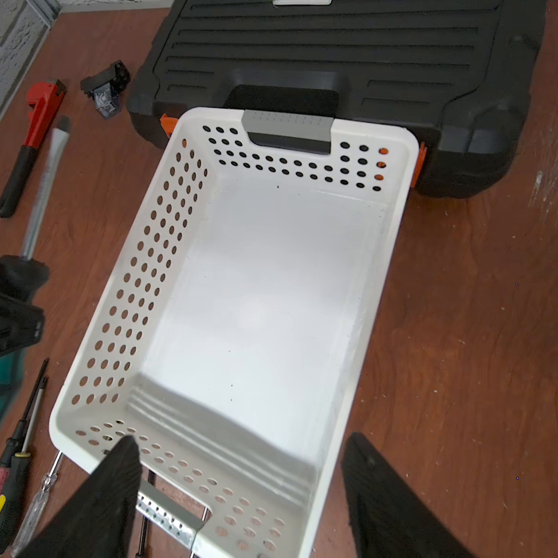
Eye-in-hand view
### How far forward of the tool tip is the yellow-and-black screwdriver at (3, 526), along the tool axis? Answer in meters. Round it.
0.11 m forward.

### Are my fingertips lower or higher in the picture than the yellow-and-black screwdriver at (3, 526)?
The fingertips are higher in the picture.

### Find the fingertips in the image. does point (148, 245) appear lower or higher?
Point (148, 245) is higher in the image.

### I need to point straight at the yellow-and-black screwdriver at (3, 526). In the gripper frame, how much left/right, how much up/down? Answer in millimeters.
Move 233 mm left and 260 mm down.

